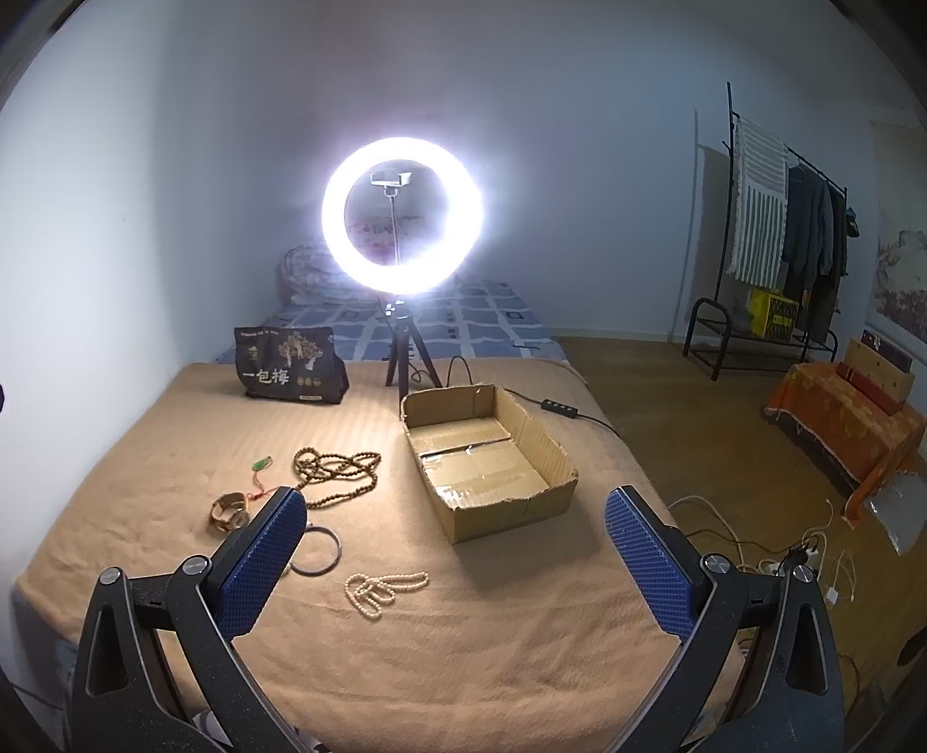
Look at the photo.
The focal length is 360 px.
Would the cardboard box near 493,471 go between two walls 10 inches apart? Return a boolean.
true

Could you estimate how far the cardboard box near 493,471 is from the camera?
19.4 inches

